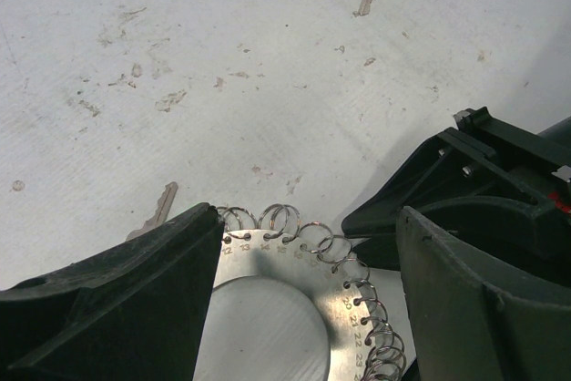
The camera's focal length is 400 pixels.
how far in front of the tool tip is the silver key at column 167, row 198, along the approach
5.5 cm
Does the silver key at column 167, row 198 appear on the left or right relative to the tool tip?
Left
